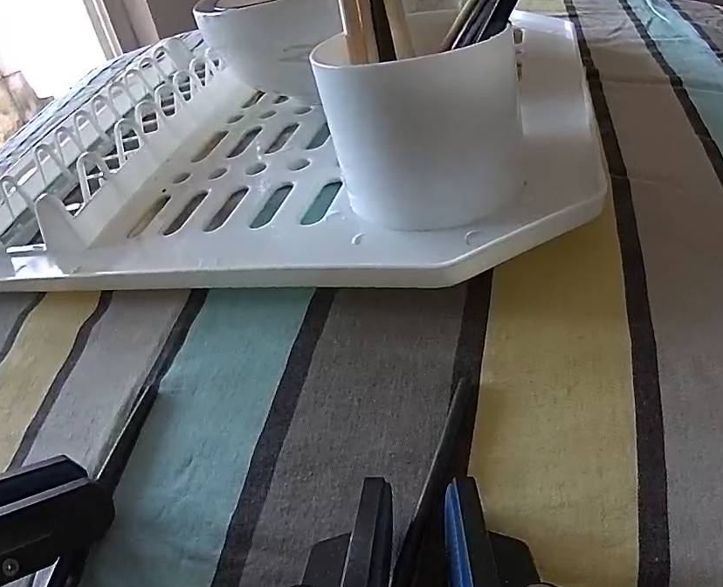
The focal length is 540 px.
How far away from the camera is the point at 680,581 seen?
0.09 m

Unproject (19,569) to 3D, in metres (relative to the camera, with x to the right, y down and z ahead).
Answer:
(-0.089, 0.065, 0.102)

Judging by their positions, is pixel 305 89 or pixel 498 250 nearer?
pixel 498 250

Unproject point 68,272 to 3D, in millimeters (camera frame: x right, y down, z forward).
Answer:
(-132, -13, 217)

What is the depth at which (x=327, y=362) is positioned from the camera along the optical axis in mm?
163

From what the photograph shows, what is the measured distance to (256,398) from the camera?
0.16 meters

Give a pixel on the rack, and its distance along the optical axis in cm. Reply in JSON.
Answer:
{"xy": [244, 279], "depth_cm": 18.1}

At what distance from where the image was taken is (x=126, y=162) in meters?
0.26

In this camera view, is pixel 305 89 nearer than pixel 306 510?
No

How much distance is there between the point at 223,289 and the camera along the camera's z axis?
0.20 meters

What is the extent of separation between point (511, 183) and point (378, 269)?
0.06 meters

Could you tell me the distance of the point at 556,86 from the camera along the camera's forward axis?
236 mm

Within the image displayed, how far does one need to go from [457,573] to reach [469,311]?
9.4 cm

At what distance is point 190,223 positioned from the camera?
0.23 metres

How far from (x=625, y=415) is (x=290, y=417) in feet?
0.31

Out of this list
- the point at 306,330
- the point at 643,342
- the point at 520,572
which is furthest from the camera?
the point at 306,330

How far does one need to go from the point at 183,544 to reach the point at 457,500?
77mm

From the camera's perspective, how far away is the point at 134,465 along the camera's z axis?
0.15 metres

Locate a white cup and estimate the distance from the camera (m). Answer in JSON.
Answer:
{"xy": [427, 125], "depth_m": 0.154}

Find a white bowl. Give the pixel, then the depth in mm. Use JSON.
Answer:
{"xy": [244, 37], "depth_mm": 239}
